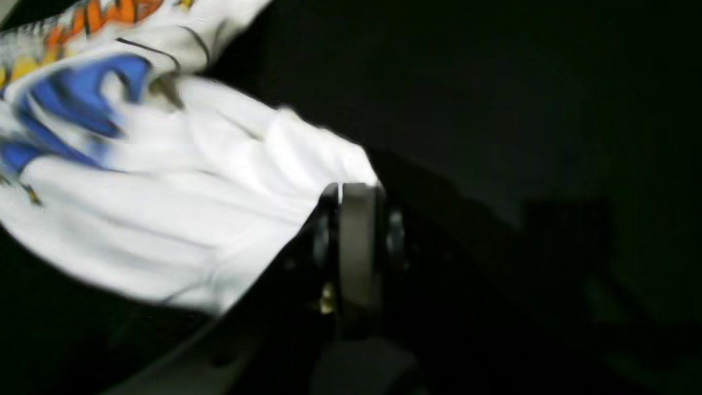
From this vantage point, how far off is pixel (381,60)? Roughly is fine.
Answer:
11 in.
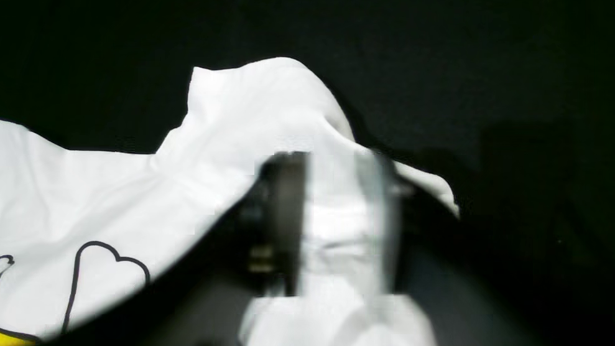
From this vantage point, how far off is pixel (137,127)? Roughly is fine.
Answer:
11 in.
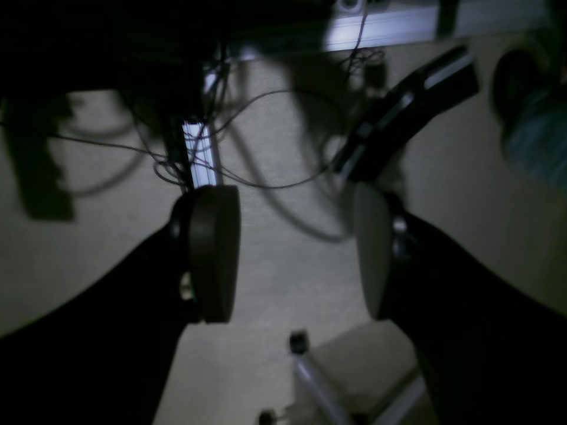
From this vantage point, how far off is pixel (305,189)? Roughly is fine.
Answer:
13 in.
